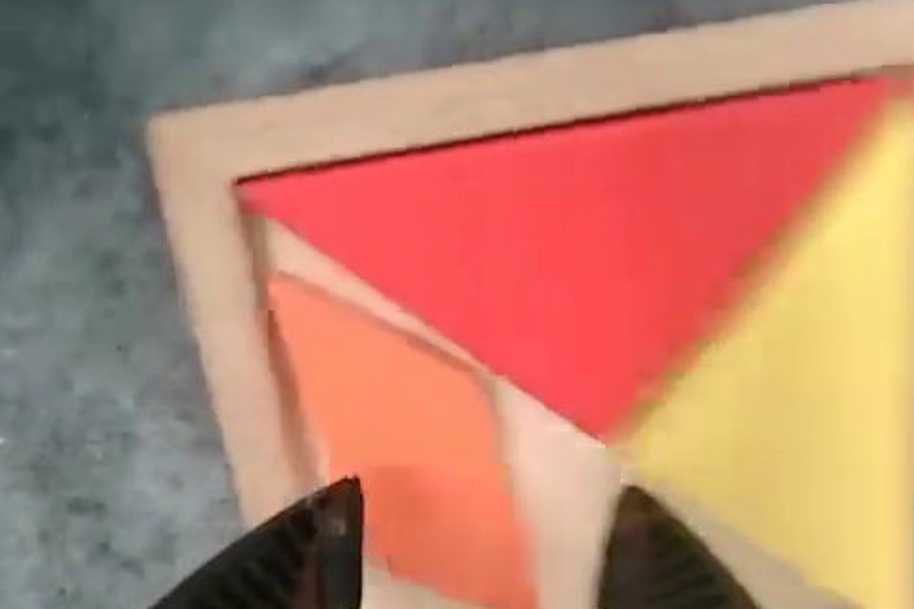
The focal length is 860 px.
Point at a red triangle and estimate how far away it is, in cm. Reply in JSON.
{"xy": [575, 257], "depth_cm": 12.7}
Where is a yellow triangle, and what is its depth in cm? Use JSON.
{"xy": [786, 431], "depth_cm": 14.2}
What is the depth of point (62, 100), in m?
0.118
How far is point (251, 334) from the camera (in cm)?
12.4
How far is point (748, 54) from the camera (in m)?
0.120
